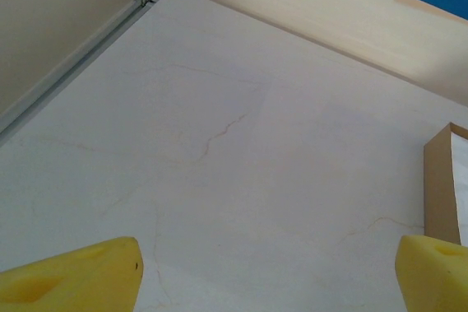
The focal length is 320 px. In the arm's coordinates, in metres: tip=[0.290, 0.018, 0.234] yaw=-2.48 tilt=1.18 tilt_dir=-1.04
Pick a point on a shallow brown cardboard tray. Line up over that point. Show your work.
Shallow brown cardboard tray: pixel (441, 225)
Spot straight below the gripper: below the picture
Offset right in the picture: about 0.261 m
Offset up in the picture: about 0.121 m
Picture right, in the arm's axes = (cos(yaw), sin(yaw)) = (cos(-2.48), sin(-2.48)) = (-0.789, -0.614)
Picture up, in the arm's axes = (-sin(yaw), cos(yaw)) = (0.614, -0.789)
Move = offset right * picture right + offset up * picture up = 0.261 * (-0.789, -0.614) + 0.121 * (0.614, -0.789) = (-0.132, -0.256) m
Goal = tip + move = (0.290, 0.018) + (-0.132, -0.256) = (0.158, -0.238) m
Length of the move = sqrt((-0.132)^2 + (-0.256)^2) = 0.288 m
Lined up already (within 0.02 m)? 0.288 >= 0.02, so no
